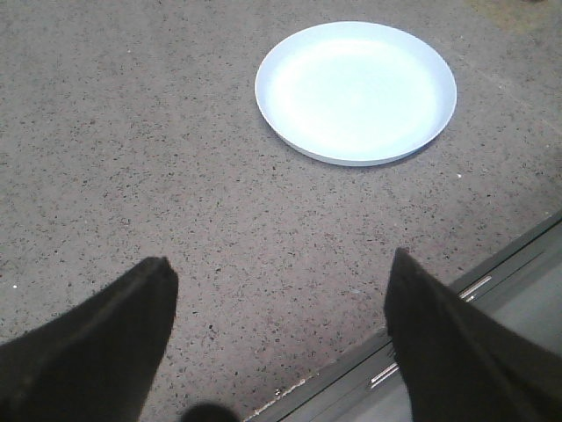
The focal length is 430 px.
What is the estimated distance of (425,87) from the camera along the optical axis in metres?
0.41

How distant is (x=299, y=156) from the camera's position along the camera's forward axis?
377mm

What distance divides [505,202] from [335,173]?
0.14 m

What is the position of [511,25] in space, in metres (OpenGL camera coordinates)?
(0.247, 0.179, -0.468)

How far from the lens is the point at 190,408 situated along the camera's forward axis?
27.0 centimetres

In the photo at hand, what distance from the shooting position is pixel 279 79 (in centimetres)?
42.2

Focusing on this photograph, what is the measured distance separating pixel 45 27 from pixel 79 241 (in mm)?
296

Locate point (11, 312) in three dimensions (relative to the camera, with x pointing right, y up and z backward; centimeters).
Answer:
(-19.1, -8.6, -30.7)

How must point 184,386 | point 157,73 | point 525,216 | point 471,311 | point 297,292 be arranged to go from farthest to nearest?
point 157,73 > point 525,216 > point 297,292 > point 184,386 > point 471,311

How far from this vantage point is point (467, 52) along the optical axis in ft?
1.46

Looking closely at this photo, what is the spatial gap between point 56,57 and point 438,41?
40.6 cm

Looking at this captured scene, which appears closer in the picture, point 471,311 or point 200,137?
point 471,311

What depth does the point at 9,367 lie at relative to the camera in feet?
0.21

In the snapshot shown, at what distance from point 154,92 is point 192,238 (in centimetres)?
17.3

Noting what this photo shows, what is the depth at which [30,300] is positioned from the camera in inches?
12.28

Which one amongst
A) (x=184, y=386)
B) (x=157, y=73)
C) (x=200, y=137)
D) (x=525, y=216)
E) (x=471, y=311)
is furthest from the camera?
(x=157, y=73)

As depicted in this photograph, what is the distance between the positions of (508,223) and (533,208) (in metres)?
0.03

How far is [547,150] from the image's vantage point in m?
0.37

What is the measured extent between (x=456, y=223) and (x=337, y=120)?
13.7 cm

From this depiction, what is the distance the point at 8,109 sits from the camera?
0.42 m

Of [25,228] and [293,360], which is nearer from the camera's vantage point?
[293,360]

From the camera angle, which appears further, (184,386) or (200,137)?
(200,137)

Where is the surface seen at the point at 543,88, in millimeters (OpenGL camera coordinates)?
(250, 98, -414)
